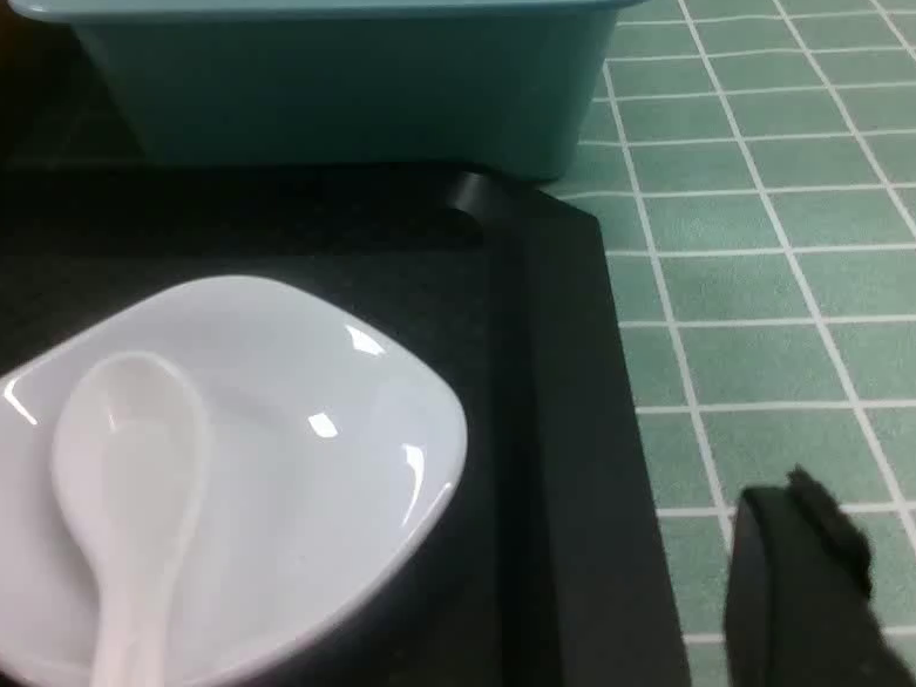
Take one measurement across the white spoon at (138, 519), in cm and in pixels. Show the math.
Actual size ≈ 3.3 cm
Opposite edges: (65, 519), (196, 519)
Apparent size = 196 - 65 = 131 px
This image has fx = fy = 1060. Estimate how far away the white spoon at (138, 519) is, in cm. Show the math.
Distance from the camera = focal length × actual size / apparent size = 1060 × 3.3 / 131 = 26.7 cm
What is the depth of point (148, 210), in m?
0.388
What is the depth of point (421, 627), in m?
0.254
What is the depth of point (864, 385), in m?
0.312
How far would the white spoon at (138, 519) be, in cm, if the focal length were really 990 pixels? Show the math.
Distance from the camera = focal length × actual size / apparent size = 990 × 3.3 / 131 = 24.9 cm
